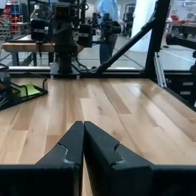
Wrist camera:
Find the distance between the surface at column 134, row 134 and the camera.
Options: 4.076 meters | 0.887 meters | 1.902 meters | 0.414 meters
0.414 meters
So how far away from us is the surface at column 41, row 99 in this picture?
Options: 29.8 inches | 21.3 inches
21.3 inches
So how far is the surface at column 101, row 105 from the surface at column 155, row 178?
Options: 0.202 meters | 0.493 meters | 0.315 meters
0.493 meters
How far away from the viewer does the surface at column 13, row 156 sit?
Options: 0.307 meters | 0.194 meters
0.307 meters
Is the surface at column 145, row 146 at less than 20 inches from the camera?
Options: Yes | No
Yes
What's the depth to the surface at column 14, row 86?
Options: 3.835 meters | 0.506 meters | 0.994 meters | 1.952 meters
0.506 meters
